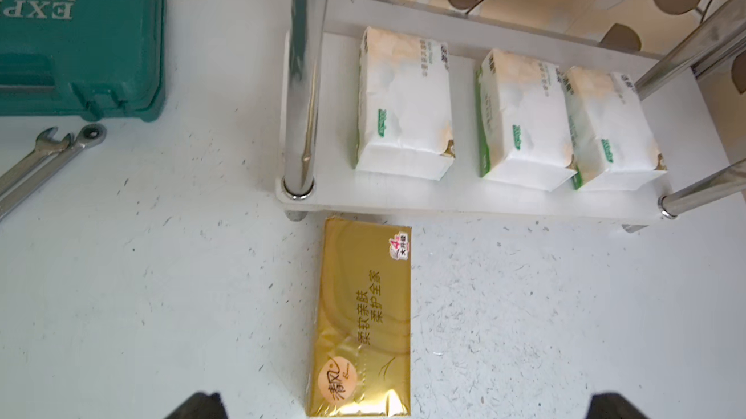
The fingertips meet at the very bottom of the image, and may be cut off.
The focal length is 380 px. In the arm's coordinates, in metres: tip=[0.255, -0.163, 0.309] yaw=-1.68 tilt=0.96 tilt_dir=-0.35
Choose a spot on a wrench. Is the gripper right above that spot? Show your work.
Wrench: pixel (0, 186)
Going straight down, the gripper lands at: (310, 400)
Offset right in the picture ~ -0.281 m
Offset up in the picture ~ 0.162 m
Picture right, in the arm's axes = (cos(yaw), sin(yaw)) = (cos(-1.68), sin(-1.68)) = (-0.109, -0.994)
Picture up, in the arm's axes = (-sin(yaw), cos(yaw)) = (0.994, -0.109)
Move = offset right * picture right + offset up * picture up = -0.281 * (-0.109, -0.994) + 0.162 * (0.994, -0.109) = (0.192, 0.262) m
Goal = tip + move = (0.255, -0.163) + (0.192, 0.262) = (0.447, 0.099) m
Length of the move = sqrt(0.192**2 + 0.262**2) = 0.325 m
Lined up (within 0.02 m)? 0.325 >= 0.02, so no
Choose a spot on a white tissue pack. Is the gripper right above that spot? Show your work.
White tissue pack: pixel (406, 138)
Going straight down, the gripper lands at: (310, 400)
Offset right in the picture ~ 0.059 m
Offset up in the picture ~ 0.198 m
Picture right, in the arm's axes = (cos(yaw), sin(yaw)) = (cos(-1.68), sin(-1.68)) = (-0.109, -0.994)
Picture up, in the arm's axes = (-sin(yaw), cos(yaw)) = (0.994, -0.109)
Move = offset right * picture right + offset up * picture up = 0.059 * (-0.109, -0.994) + 0.198 * (0.994, -0.109) = (0.190, -0.080) m
Goal = tip + move = (0.255, -0.163) + (0.190, -0.080) = (0.445, -0.243) m
Length of the move = sqrt(0.190**2 + (-0.080)**2) = 0.206 m
Lined up (within 0.02 m)? 0.206 >= 0.02, so no
